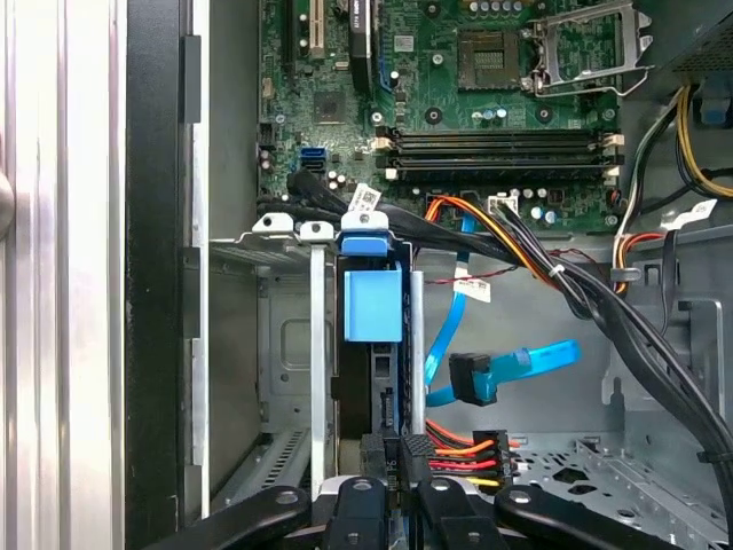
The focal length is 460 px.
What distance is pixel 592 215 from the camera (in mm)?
304

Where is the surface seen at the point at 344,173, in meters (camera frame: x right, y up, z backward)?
(-0.013, 0.072, -0.309)

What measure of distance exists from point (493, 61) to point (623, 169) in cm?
11.6

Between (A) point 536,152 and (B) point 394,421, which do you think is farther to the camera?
(A) point 536,152

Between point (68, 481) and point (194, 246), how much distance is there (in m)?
0.284

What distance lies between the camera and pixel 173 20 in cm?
15.6

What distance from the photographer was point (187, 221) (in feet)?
0.521

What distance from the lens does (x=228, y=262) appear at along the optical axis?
0.256 meters

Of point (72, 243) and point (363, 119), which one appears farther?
point (72, 243)

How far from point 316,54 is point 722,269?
0.267m

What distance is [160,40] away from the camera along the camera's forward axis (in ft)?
0.510

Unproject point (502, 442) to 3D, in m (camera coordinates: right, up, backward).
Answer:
(0.054, -0.064, -0.177)

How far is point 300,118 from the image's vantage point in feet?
1.022

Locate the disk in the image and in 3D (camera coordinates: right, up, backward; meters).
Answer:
[372,307], at (0.003, -0.010, -0.167)

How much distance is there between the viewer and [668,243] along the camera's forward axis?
0.240 metres

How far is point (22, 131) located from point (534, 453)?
1.447 ft

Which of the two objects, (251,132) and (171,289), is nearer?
(171,289)

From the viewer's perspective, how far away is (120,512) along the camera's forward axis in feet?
1.085

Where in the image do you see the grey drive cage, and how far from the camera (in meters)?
(286, 344), 0.323 meters
